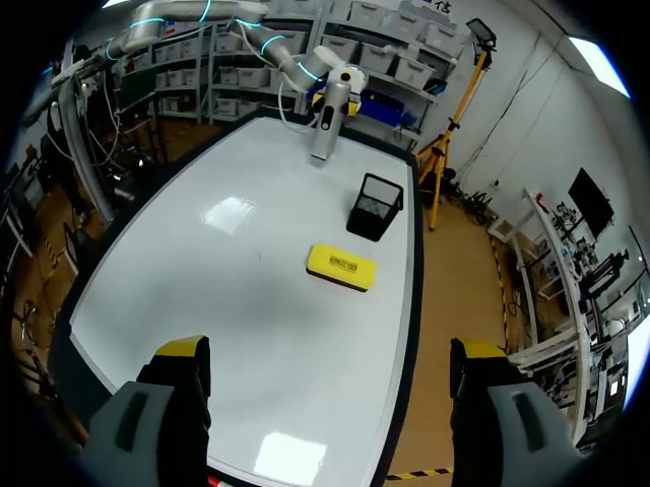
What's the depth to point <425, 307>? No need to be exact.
It's about 50 inches away.
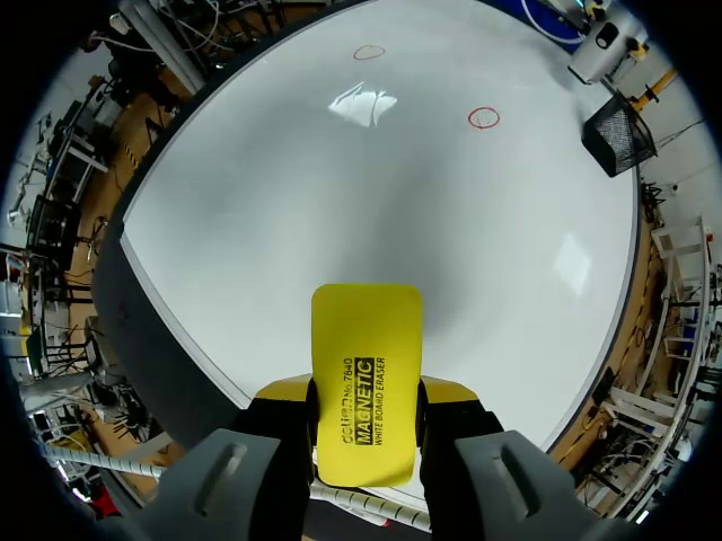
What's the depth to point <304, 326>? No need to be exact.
It's about 7 inches away.
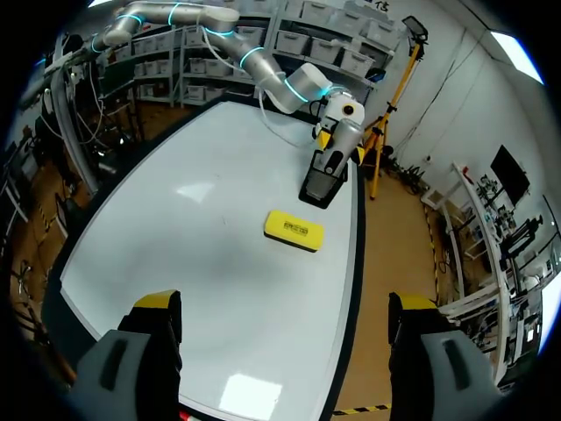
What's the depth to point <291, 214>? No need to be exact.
It's about 15 inches away.
